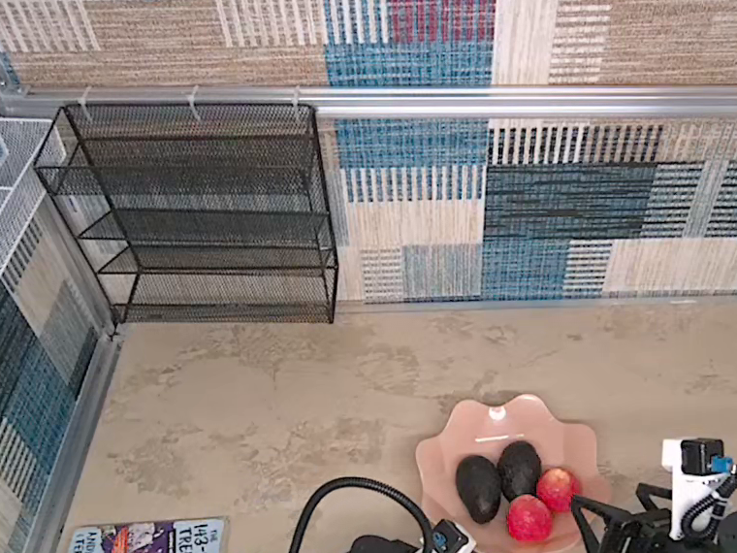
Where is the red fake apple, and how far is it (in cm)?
(528, 520), 90.7 cm
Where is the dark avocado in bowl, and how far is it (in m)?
(520, 464), 0.970 m
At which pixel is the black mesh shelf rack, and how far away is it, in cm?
(185, 213), 112.9 cm
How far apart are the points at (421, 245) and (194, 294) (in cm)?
40.0
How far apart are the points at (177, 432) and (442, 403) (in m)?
0.392
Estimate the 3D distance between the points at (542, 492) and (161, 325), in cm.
69.0
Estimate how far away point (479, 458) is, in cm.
99.1
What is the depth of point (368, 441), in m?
1.066
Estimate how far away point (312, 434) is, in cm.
107.5
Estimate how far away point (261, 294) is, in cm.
125.6
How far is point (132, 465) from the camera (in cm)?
104.3
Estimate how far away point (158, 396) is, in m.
1.129
